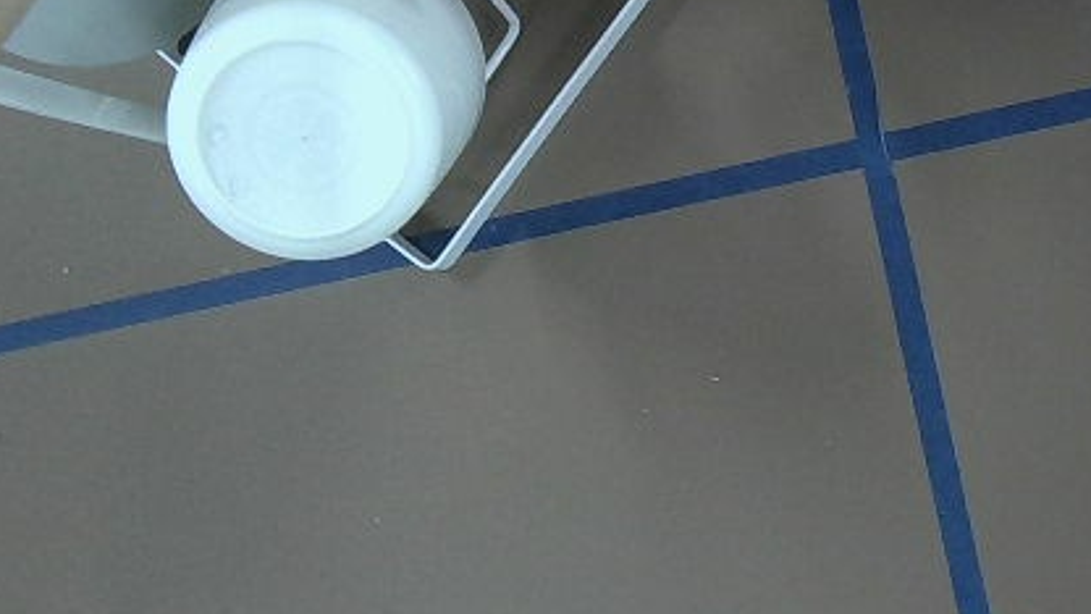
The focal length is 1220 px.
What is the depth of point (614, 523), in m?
0.406
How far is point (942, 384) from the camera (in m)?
0.394
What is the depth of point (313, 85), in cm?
25.6
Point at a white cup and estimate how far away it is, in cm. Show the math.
Position in the image: (334, 74)
Opposite edges: (204, 18), (442, 177)
Size in pixels = √((442 - 204)² + (177 - 18)²) = 286 px
Actual size ≈ 6.0 cm
Depth = focal length · actual size / size in pixels = 1220 · 6.0 / 286 = 25.6 cm
